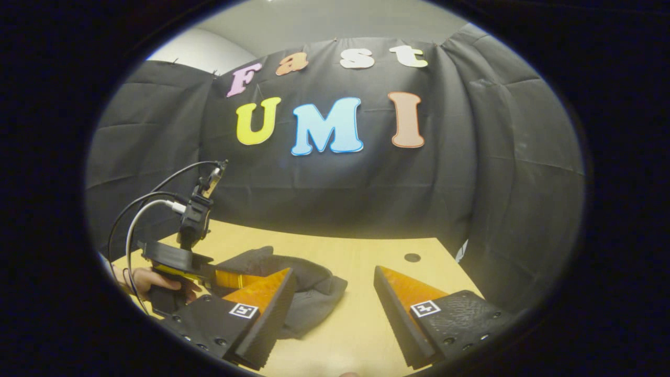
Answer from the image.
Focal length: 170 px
The depth of the spot at pixel (431,101) is 643 millimeters.
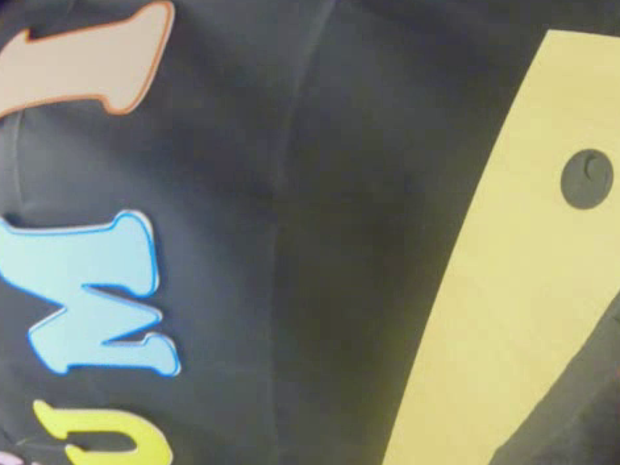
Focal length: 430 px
The depth of the spot at pixel (436,340) is 558 millimeters.
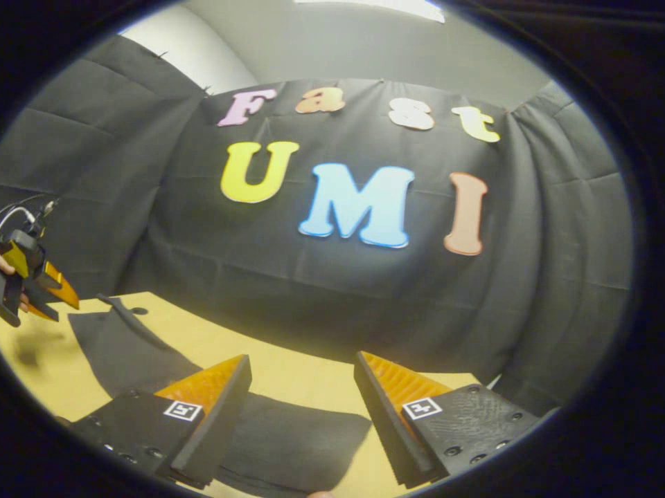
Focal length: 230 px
The depth of the spot at pixel (188,237) is 809 millimeters.
